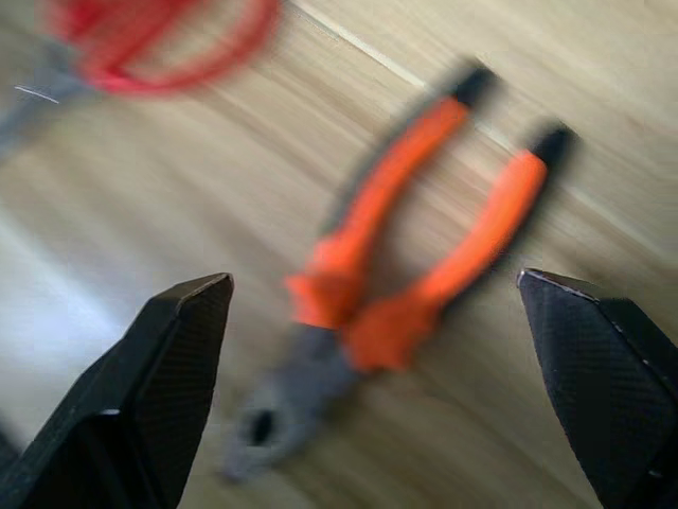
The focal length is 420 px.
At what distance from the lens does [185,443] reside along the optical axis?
2.90 inches

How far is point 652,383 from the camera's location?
0.06 m

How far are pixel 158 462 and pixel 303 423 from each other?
68 mm

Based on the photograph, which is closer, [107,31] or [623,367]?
[623,367]

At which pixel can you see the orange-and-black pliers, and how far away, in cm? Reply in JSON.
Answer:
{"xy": [413, 287], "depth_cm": 13.5}

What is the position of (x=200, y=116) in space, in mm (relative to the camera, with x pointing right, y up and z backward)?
(-52, 54, -164)

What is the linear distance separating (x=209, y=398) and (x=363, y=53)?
13.7cm

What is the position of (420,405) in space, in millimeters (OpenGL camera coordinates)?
(27, -48, -131)

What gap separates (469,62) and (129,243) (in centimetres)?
14.5

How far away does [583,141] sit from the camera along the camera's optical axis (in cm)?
14.5

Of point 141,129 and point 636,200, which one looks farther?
point 141,129

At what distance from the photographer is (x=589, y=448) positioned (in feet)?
0.24

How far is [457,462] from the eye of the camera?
5.05 inches

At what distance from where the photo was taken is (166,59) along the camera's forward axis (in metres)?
0.17

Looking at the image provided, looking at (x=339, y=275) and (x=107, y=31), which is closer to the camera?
(x=339, y=275)

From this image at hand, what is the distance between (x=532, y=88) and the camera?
5.92 inches

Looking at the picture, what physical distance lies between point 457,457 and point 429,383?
0.02 m

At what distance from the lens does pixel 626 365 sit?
6.5 centimetres
